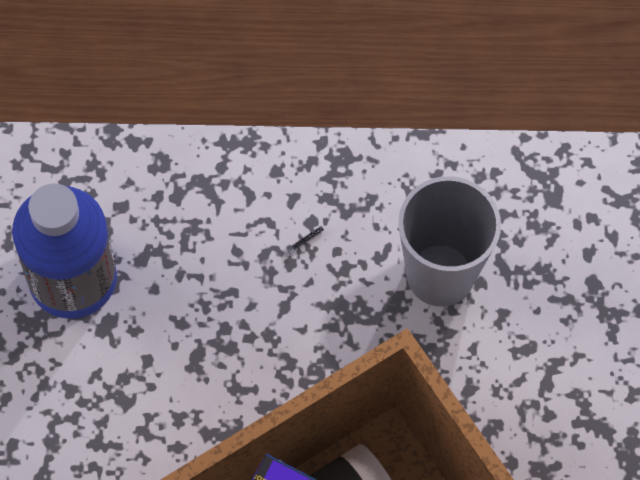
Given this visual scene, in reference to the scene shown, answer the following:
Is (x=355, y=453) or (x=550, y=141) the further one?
(x=550, y=141)

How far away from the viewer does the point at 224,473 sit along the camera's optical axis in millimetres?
1266

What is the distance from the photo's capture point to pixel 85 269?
132.7 cm

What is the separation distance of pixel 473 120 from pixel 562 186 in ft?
3.193

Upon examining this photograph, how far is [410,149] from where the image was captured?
144.6cm

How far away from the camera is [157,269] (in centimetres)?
141.0

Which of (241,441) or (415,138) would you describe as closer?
(241,441)

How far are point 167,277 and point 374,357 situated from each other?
205mm

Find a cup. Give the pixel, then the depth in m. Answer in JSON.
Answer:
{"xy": [447, 238], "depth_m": 1.405}

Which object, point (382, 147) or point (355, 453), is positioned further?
point (382, 147)

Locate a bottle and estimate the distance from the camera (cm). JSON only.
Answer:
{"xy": [65, 251], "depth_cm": 131.0}

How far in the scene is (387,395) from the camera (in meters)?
1.338

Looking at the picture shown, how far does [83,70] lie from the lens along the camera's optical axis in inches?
95.41

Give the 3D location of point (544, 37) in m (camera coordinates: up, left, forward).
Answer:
(0.237, -0.263, 2.446)

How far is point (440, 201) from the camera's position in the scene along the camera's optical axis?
136.2 cm

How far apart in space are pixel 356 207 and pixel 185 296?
13.3 cm

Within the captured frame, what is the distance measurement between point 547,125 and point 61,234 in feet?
3.897

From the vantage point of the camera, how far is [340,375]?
125.7 centimetres

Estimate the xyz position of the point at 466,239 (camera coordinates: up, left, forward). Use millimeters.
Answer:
(0, -98, 1393)
